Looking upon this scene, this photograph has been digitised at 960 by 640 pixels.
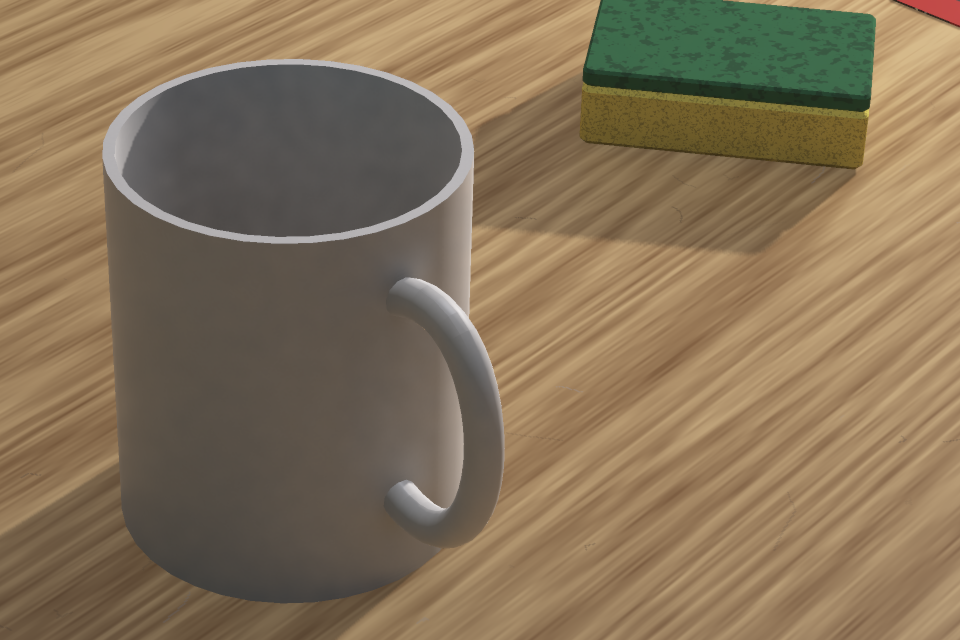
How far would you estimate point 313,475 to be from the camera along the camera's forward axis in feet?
2.21

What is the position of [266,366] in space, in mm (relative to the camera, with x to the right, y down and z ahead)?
(-51, 11, 657)

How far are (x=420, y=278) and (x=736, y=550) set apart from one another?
0.12 m

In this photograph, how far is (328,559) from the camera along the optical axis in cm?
69.1

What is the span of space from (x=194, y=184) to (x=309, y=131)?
0.03 m

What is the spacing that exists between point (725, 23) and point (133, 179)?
28.2cm

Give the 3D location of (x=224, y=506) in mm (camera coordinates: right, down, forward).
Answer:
(-64, 47, 683)

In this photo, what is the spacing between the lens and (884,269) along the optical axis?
33.03 inches

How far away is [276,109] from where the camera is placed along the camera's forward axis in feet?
2.36

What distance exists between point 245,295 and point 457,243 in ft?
0.19

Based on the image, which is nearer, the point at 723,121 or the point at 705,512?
the point at 705,512

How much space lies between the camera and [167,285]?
655mm

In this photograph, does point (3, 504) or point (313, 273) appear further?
point (3, 504)

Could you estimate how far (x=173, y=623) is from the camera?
2.260 ft

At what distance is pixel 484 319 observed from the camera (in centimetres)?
80.9

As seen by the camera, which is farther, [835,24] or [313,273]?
[835,24]

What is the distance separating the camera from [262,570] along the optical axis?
69.1 centimetres
